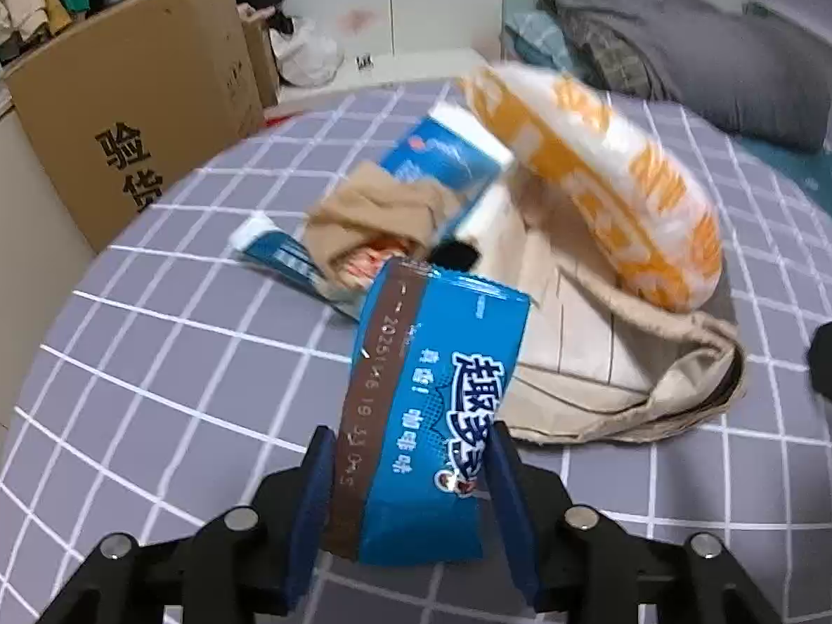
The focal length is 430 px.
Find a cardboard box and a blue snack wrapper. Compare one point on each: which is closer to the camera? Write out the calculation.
Cardboard box: pixel (257, 36), depth ≈ 88.9 cm
Blue snack wrapper: pixel (437, 347), depth ≈ 12.2 cm
Compare the depths: 12.2 < 88.9
Closer: blue snack wrapper
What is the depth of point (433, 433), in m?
0.115
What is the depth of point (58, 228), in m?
0.719
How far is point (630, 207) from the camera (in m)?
0.131
